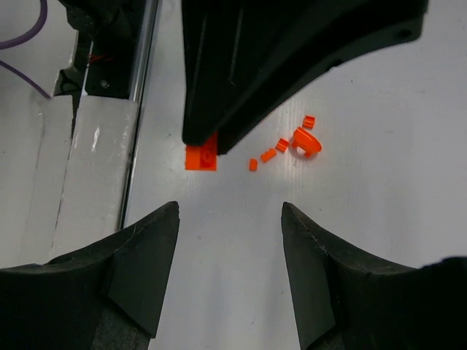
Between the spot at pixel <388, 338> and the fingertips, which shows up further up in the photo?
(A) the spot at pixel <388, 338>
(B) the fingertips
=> (B)
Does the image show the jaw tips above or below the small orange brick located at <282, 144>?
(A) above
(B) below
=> (B)
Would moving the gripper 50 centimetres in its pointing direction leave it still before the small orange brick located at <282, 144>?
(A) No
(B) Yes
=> (A)
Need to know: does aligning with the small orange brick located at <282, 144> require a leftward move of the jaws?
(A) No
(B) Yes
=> (A)
